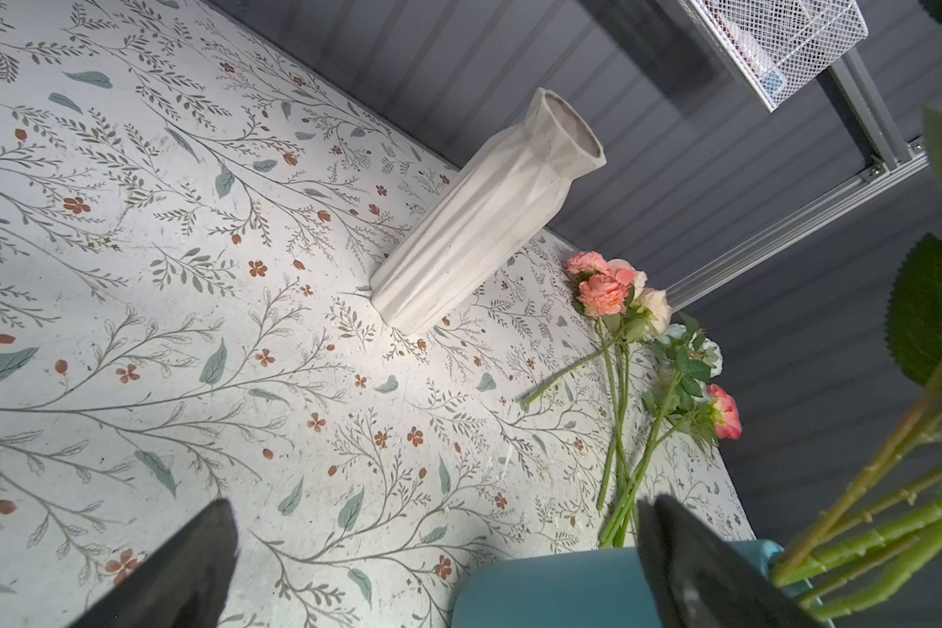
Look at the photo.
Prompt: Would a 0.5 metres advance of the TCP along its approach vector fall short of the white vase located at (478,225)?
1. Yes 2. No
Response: 2

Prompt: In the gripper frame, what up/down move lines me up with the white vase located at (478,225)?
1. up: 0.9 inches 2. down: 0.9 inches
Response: 2

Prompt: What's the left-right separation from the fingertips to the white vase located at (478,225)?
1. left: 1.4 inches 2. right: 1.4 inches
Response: 2

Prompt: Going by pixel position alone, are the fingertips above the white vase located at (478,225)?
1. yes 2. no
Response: 2

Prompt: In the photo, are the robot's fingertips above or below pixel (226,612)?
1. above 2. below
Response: 1

